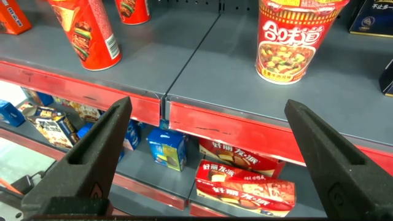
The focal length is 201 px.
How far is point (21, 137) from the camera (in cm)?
81.3
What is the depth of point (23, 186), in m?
1.255
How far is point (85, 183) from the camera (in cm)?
6.9
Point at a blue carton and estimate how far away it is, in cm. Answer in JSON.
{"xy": [169, 150], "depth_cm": 61.3}
